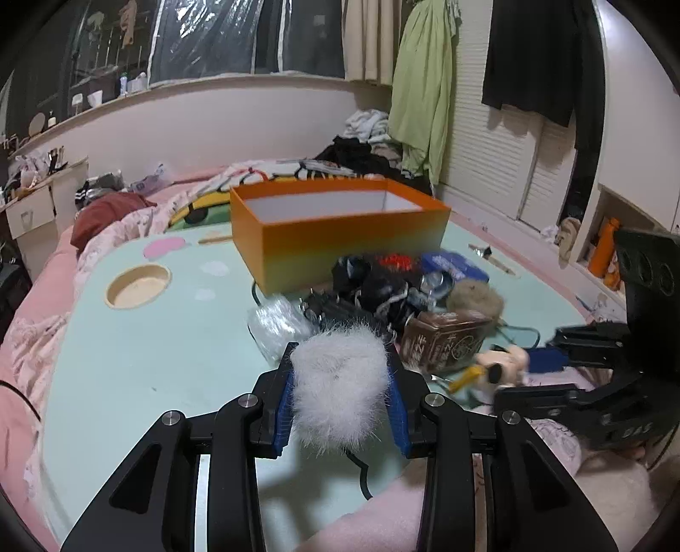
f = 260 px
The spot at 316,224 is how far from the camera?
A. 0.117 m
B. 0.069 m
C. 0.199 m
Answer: C
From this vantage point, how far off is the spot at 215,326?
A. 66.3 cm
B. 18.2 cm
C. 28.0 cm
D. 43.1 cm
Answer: B
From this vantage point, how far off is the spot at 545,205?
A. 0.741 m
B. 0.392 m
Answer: A
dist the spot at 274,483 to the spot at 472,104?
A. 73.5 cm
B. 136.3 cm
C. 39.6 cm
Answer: B
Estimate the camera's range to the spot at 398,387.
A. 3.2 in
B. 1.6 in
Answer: A
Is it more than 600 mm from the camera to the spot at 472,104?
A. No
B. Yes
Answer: B
